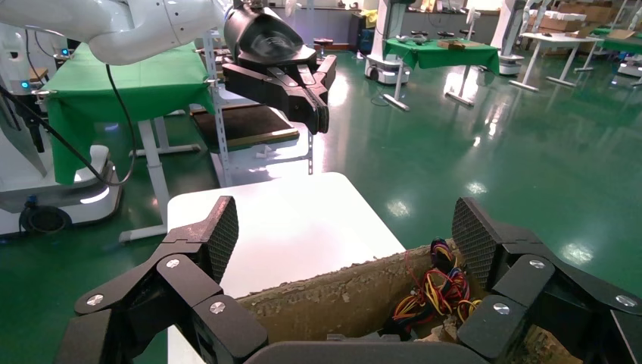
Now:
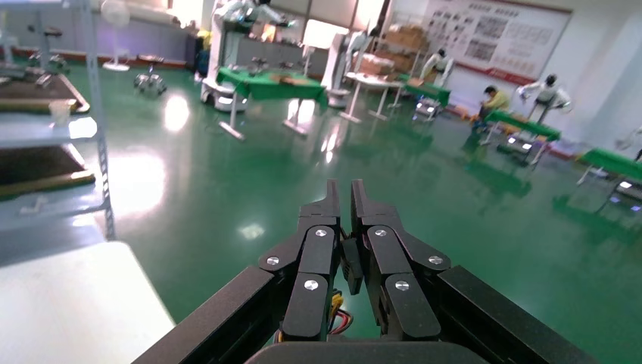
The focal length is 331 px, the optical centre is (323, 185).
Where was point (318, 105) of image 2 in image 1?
[483, 74]
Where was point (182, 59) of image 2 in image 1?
[345, 41]
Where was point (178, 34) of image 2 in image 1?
[342, 17]
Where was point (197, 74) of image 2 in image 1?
[358, 54]
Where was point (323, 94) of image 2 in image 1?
[496, 58]
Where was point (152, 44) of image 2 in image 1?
[321, 29]
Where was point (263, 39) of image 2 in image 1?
[422, 10]
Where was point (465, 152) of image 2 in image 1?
out of view
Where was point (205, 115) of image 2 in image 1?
[369, 89]
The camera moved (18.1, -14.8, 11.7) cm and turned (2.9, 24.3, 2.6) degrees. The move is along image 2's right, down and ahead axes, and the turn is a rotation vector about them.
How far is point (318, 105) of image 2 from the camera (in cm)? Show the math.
Match in image 1: (483, 74)
Lens distortion: small
Without the rotation = (483, 74) rotated by (-2.9, -24.3, -2.6) degrees = (326, 99)
Shift in x = 326 − 318 = 8 px, too small to triangulate
Depth ≈ 583.4 cm
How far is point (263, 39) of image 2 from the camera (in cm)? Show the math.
Match in image 1: (422, 10)
Lens distortion: small
Without the rotation = (422, 10) rotated by (-2.9, -24.3, -2.6) degrees = (271, 35)
Shift in x = 271 − 263 = 8 px, too small to triangulate
Depth ≈ 686.6 cm
